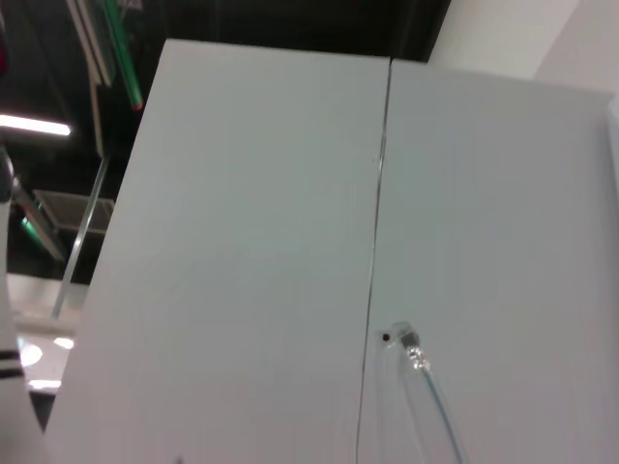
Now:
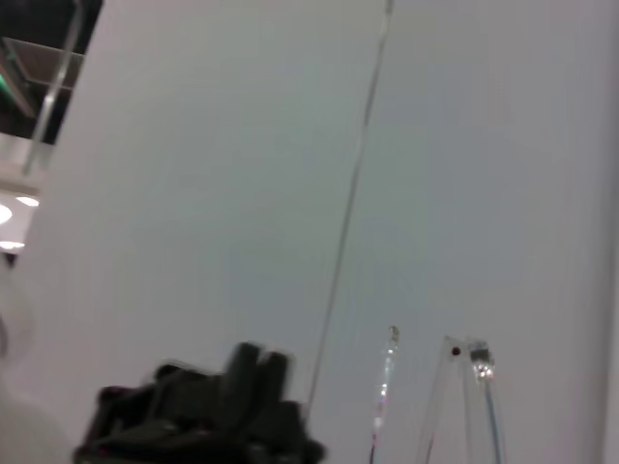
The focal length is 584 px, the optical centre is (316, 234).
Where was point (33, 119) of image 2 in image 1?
[62, 262]
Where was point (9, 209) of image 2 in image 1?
[40, 349]
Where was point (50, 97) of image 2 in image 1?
[79, 240]
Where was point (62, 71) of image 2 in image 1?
[89, 215]
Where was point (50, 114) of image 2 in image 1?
[79, 256]
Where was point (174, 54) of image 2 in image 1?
[191, 211]
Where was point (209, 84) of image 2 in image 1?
[224, 234]
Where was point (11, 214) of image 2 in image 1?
[41, 353]
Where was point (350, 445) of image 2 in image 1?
out of view
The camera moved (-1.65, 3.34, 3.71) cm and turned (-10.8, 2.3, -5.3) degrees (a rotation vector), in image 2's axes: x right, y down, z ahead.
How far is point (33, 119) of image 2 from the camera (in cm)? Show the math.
In image 1: (62, 262)
Lens distortion: small
Without the rotation = (62, 262) rotated by (10.8, -2.3, 5.3) degrees = (34, 125)
Parallax in y = 125 - 119 = 6 px, too small to triangulate
Estimated depth: about 490.9 cm
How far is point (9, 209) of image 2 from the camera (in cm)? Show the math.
In image 1: (40, 349)
Lens distortion: small
Without the rotation = (40, 349) rotated by (10.8, -2.3, 5.3) degrees = (11, 212)
Parallax in y = 212 - 209 = 3 px, too small to triangulate
Estimated depth: about 418.2 cm
